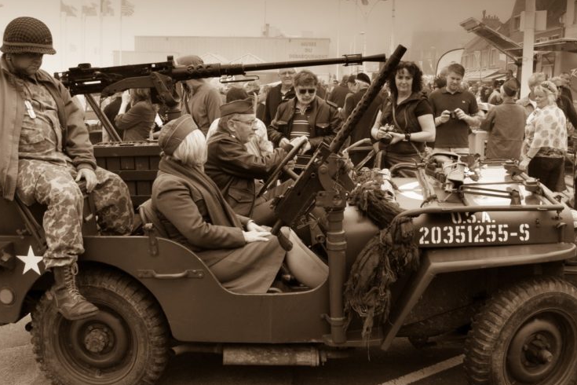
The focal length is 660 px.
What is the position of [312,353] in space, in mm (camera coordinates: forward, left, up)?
(3826, -139, -931)

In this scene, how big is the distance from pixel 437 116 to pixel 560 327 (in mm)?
4048

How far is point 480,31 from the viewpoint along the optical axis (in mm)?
16402

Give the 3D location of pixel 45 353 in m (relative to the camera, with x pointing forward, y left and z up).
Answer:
(3.84, 1.42, -0.94)

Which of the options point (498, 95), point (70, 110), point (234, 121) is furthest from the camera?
point (498, 95)

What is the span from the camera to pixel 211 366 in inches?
178

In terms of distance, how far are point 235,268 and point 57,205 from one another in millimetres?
1061

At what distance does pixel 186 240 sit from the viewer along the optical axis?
12.9 ft

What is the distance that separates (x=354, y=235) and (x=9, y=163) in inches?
77.6

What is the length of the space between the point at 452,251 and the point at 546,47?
14.3 meters

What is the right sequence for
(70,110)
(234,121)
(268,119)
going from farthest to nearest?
(268,119) > (234,121) > (70,110)

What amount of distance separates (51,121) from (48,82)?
27 centimetres

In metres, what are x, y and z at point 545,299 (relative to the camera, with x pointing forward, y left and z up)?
(3.66, -1.41, -0.59)

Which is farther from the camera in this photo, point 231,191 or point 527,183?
point 231,191

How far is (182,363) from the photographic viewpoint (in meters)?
4.57

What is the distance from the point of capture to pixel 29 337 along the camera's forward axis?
5067mm

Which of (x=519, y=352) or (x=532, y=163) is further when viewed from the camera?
(x=532, y=163)

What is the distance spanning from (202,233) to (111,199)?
2.09 ft

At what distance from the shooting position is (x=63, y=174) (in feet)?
12.0

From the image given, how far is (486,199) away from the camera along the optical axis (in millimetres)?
3909

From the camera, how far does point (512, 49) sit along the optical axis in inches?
694

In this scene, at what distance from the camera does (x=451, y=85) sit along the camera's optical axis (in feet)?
24.9

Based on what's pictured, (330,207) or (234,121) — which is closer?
(330,207)
